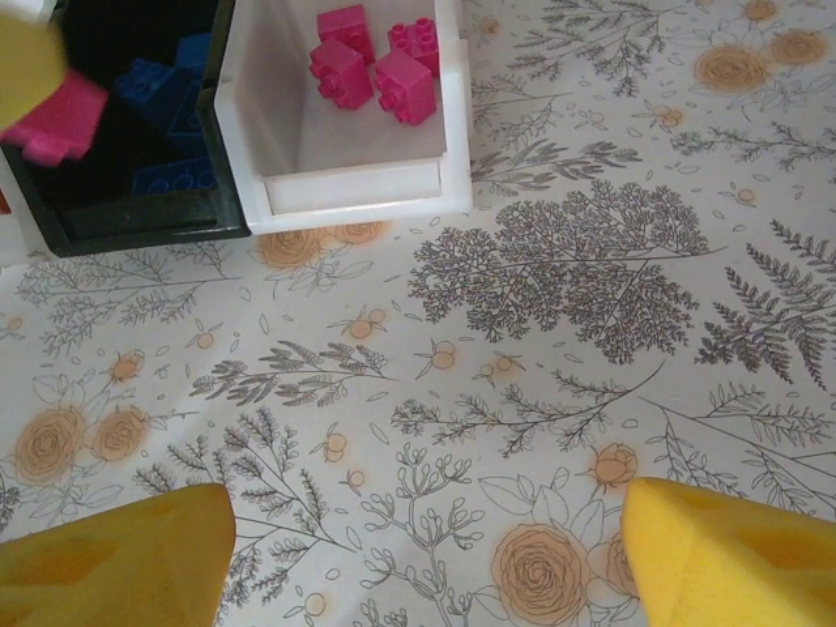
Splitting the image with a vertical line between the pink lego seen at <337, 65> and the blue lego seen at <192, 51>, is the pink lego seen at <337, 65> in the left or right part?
Right

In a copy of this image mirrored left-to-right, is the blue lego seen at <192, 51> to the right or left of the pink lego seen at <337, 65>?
Right

